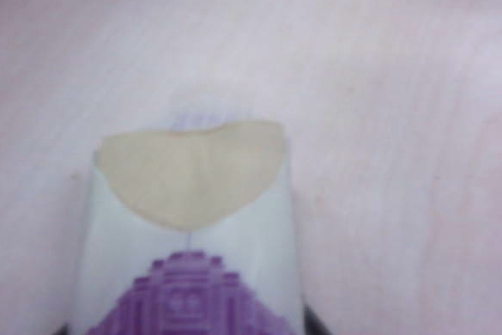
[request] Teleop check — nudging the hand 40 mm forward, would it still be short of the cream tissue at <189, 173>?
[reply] No.
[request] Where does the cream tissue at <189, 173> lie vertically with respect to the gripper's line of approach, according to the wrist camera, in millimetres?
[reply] Roughly 31 mm up.
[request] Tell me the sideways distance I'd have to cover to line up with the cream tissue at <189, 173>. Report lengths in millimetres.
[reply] 2 mm to the left to line up with the cream tissue at <189, 173>.
